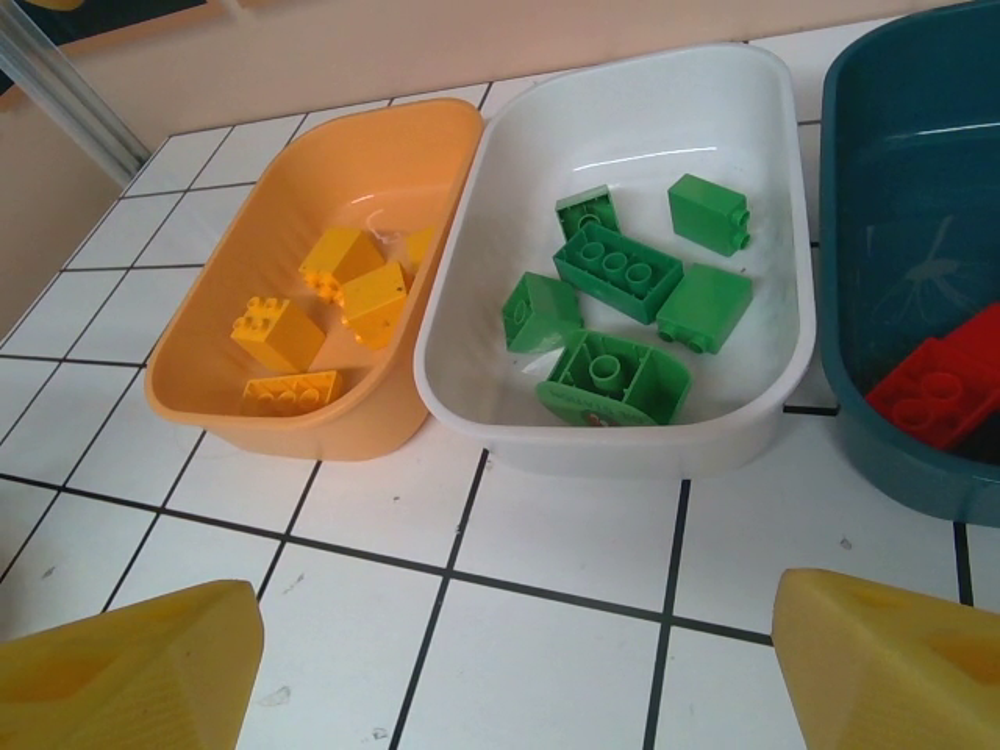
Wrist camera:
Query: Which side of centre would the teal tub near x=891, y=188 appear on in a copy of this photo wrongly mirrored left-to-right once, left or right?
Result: left
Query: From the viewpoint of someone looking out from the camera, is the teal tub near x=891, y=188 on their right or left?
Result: right
